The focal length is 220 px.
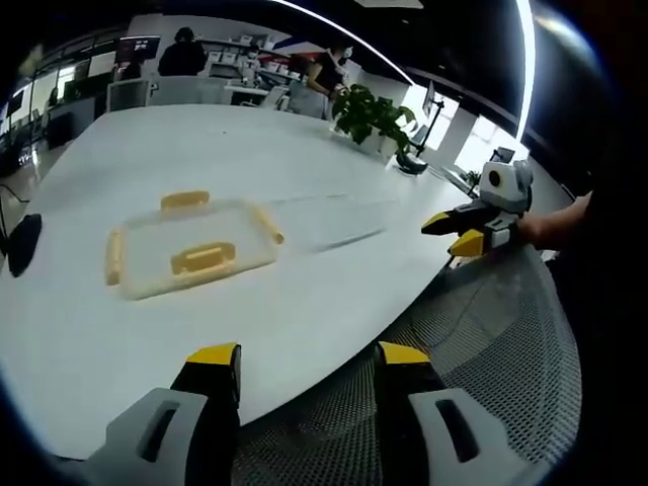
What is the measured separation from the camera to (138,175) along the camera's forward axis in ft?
0.822

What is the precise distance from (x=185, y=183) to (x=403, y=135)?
80.0 centimetres

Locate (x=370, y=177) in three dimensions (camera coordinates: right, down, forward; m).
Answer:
(0.153, -0.194, 0.586)

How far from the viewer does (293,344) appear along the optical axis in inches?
6.61

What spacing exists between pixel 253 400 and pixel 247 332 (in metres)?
0.058

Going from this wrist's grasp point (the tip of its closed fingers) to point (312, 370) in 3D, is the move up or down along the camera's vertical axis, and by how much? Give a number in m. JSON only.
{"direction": "down", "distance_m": 0.053}

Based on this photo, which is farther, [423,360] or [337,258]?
[337,258]

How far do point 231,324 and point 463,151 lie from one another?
6335mm

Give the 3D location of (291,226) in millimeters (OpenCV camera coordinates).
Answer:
(-35, -25, 287)

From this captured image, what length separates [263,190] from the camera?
33.2 cm

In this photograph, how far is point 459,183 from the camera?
2.808 metres

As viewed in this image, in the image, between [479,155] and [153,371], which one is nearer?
[153,371]

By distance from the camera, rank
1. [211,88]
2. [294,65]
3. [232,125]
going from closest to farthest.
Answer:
1. [232,125]
2. [211,88]
3. [294,65]

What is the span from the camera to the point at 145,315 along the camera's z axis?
5.11 inches

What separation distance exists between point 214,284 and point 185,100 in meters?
1.463

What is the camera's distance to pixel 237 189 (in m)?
0.309

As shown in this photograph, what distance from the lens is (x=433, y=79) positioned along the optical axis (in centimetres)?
381.2

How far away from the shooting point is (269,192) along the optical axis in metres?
0.334

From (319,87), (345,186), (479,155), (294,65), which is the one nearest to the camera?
(345,186)

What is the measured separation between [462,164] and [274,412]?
6.302 metres

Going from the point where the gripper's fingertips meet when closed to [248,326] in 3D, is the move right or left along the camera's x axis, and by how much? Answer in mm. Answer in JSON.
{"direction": "left", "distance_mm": 55}

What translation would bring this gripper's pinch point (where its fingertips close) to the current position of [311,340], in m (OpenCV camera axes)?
(-0.002, 0.034, 0.052)

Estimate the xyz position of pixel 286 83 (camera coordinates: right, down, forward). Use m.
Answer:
(-0.796, -4.151, 4.331)

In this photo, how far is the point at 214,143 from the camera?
1.406ft

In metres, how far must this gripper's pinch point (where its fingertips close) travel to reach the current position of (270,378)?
0.063

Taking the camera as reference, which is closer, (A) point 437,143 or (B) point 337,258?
(B) point 337,258

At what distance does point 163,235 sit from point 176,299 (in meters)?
0.086
